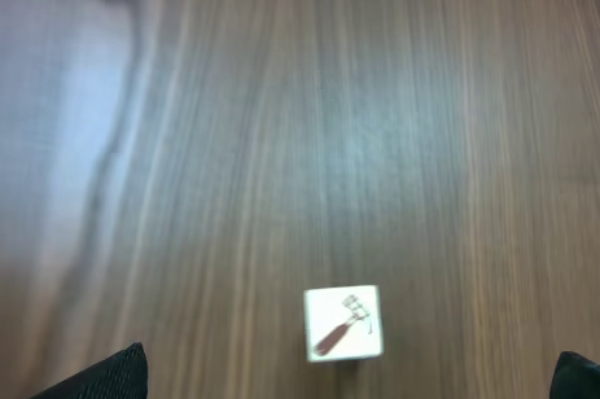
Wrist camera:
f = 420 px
Along where the gripper points, the separation between its tips and the cream cube is 68 mm.
Lining my fingers up with the cream cube takes a sideways move of 3 mm to the left.
